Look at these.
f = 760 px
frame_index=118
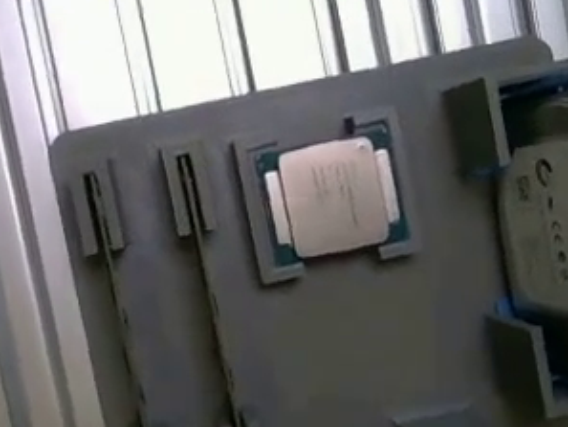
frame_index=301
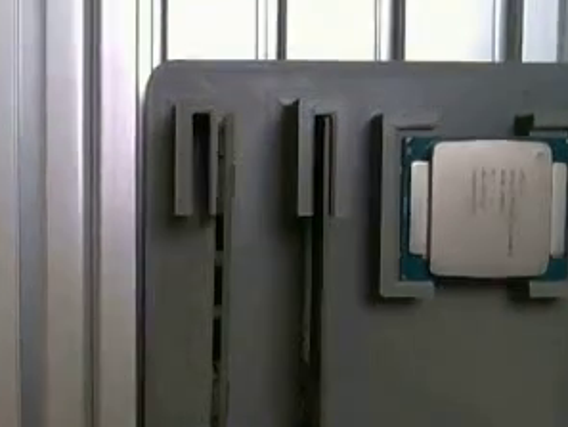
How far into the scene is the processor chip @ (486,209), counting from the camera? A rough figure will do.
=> 10 inches
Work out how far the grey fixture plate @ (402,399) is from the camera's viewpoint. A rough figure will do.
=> 10 inches
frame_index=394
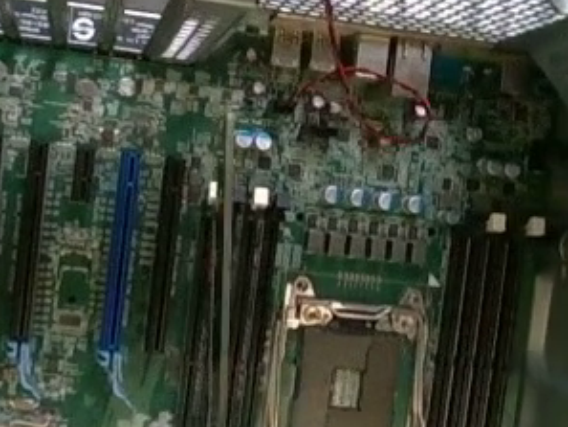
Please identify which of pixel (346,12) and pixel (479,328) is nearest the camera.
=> pixel (346,12)
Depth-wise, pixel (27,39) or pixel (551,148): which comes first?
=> pixel (27,39)
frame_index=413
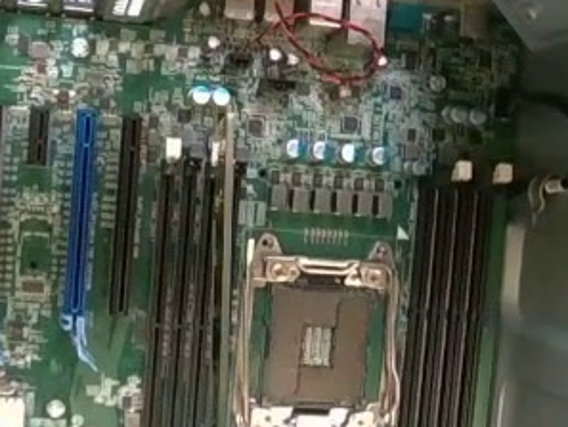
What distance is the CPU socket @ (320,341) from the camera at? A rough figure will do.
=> 15 inches
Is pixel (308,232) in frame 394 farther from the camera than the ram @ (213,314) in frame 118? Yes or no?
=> yes
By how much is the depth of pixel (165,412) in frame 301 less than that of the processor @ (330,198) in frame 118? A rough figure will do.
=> 2 inches
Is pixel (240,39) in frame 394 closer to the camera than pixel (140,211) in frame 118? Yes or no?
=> no
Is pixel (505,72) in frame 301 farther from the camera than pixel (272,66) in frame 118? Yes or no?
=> no
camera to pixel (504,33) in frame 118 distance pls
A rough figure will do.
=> 13 inches
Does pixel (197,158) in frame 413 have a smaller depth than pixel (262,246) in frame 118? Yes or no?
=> no
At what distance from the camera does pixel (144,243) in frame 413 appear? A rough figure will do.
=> 14 inches
